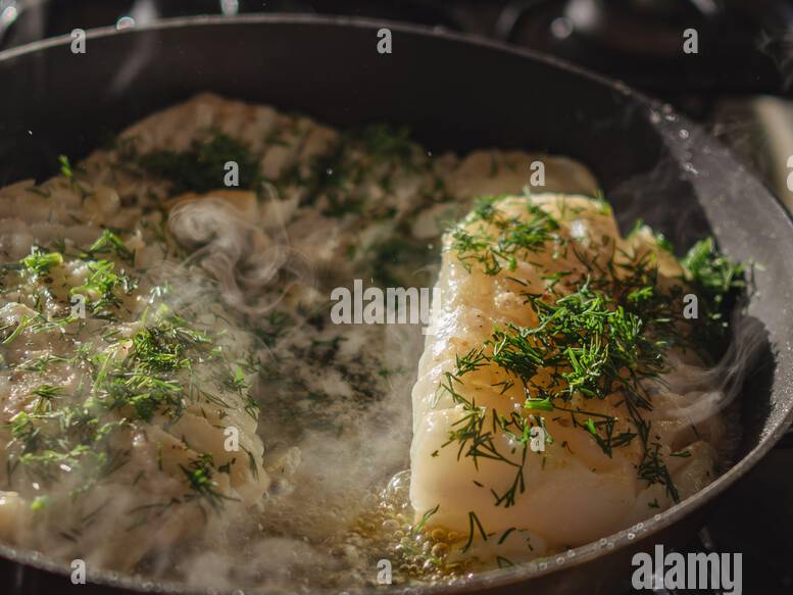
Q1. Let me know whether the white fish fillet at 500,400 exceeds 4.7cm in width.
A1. Yes

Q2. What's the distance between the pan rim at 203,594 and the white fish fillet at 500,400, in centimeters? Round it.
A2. Roughly 13cm.

